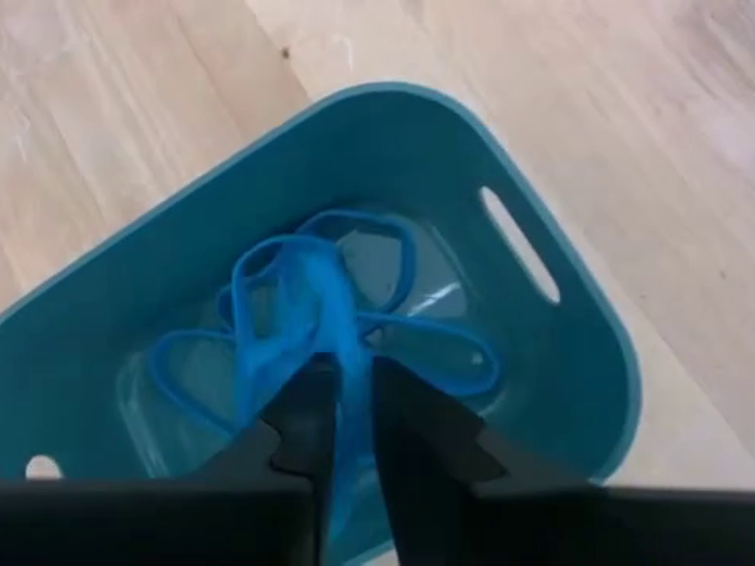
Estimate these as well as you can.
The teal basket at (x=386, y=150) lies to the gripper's right.
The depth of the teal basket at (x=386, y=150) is 14.0 centimetres.
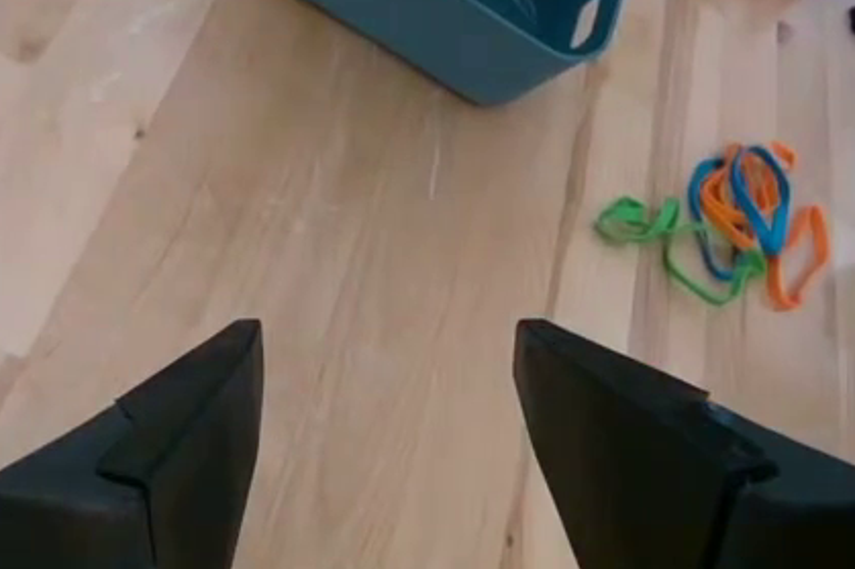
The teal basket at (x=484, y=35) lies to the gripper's right.
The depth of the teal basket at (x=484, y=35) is 26.8 centimetres.
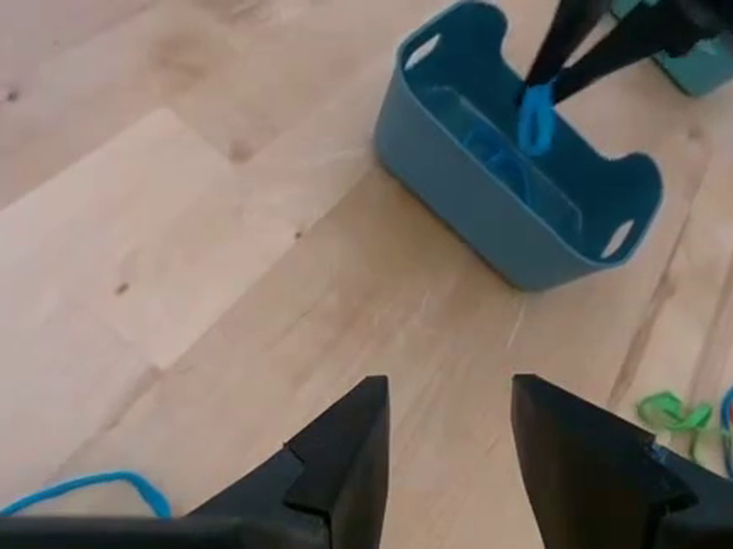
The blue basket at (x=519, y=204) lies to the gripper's right.
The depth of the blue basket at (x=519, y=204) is 26.0 centimetres.
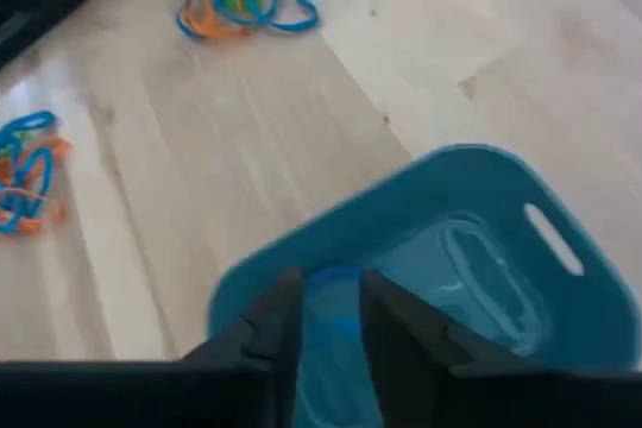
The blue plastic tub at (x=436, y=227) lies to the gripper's right.
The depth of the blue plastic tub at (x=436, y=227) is 20.7 centimetres.
